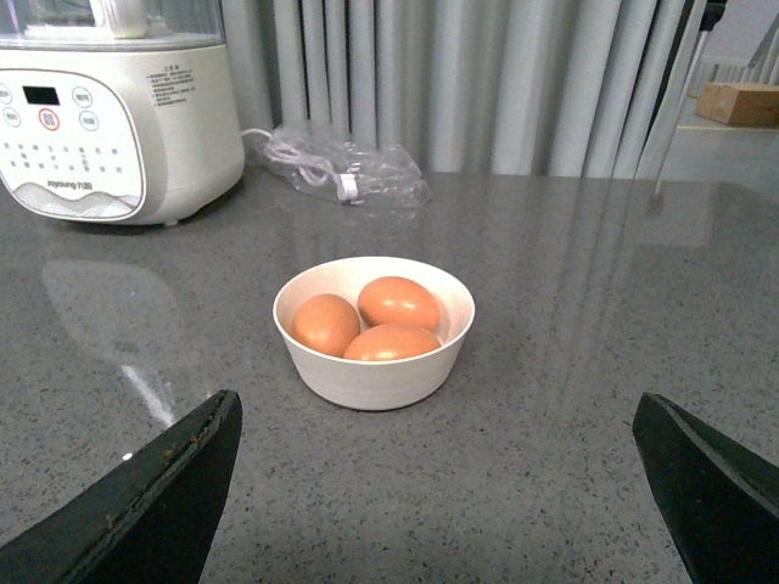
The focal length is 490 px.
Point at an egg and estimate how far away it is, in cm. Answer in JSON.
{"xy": [391, 341], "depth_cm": 26.1}
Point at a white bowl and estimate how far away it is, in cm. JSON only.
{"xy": [353, 383], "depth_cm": 25.3}
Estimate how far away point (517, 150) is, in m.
0.678
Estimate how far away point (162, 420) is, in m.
0.267
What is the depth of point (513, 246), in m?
0.474
